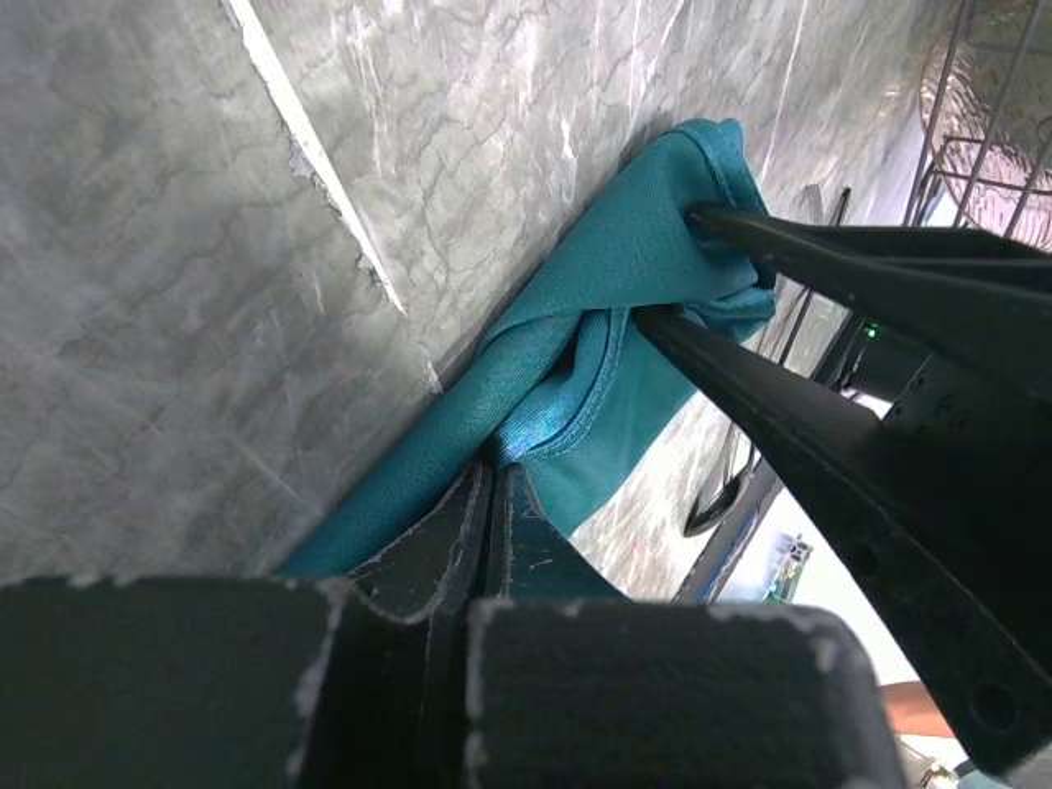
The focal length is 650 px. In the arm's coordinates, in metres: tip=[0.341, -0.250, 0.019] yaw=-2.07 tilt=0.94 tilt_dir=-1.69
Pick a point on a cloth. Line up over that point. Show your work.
Cloth: pixel (567, 393)
Spot straight below the gripper: (468, 458)
Error right in the image ~ 0.015 m
Error up in the image ~ 0.018 m
Image right, in the arm's axes = (cos(yaw), sin(yaw)) = (cos(-2.07), sin(-2.07)) = (-0.479, -0.878)
Image up, in the arm's axes = (-sin(yaw), cos(yaw)) = (0.878, -0.479)
Move = error right * image right + error up * image up = 0.015 * (-0.479, -0.878) + 0.018 * (0.878, -0.479) = (0.009, -0.022) m
Target = tip + move = (0.341, -0.250) + (0.009, -0.022) = (0.350, -0.272) m
Length of the move = sqrt(0.009**2 + (-0.022)**2) = 0.024 m
Already lined up (within 0.02 m)? 0.024 >= 0.02, so no
